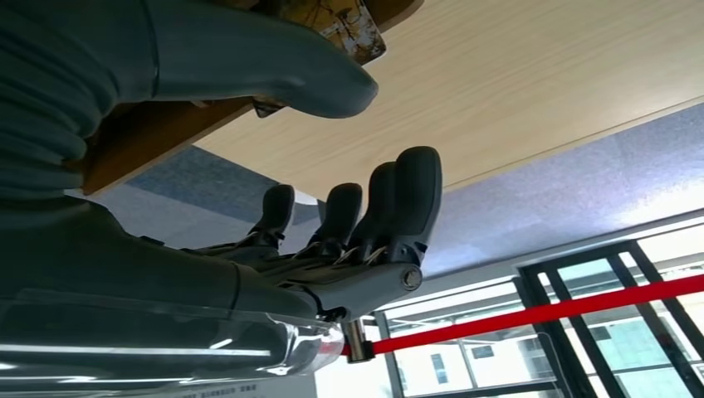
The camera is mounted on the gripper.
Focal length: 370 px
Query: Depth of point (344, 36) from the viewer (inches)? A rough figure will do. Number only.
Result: 6
